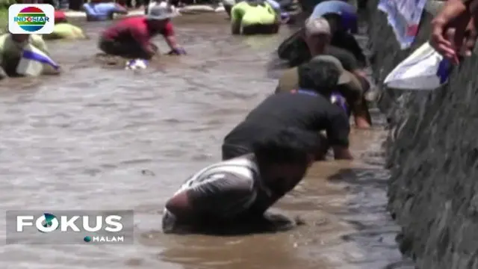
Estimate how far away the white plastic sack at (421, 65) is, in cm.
628.5
